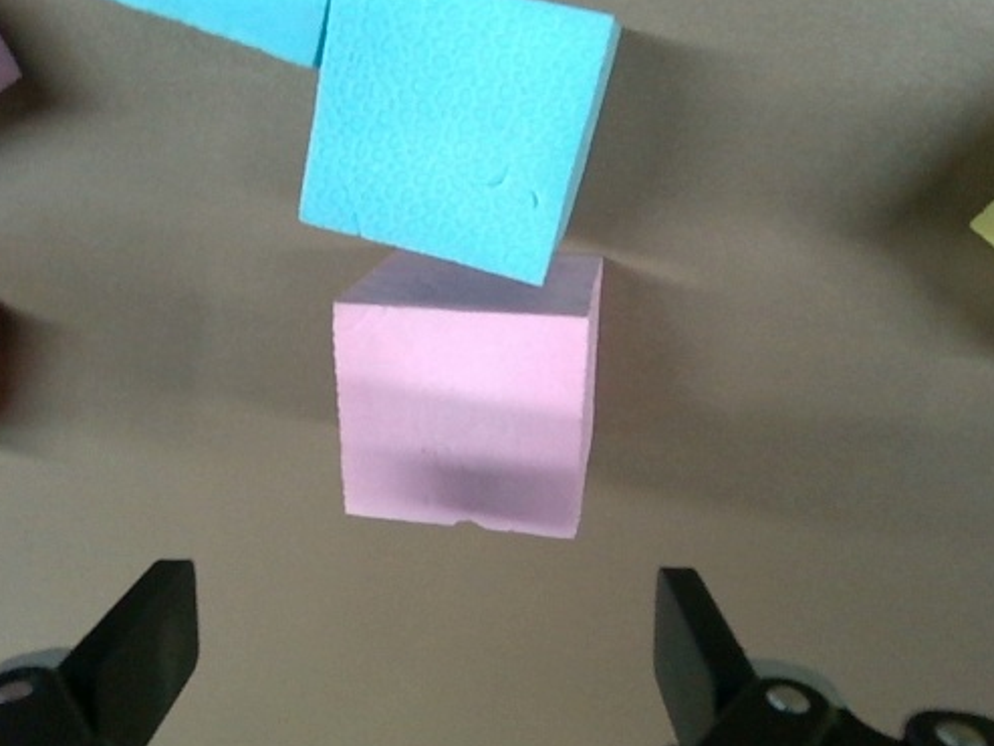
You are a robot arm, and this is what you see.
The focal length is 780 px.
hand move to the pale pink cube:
right 0.8 cm, up 3.4 cm and forward 3.1 cm
